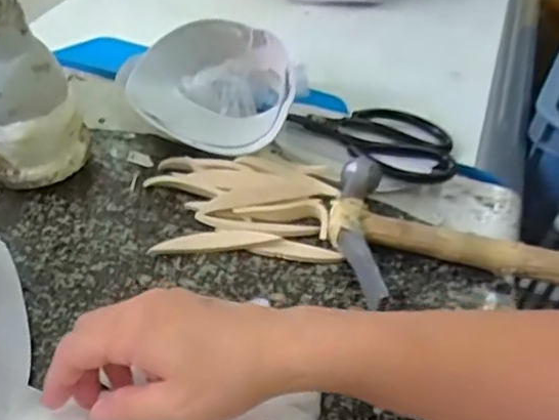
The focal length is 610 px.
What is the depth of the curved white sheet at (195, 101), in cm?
49.2
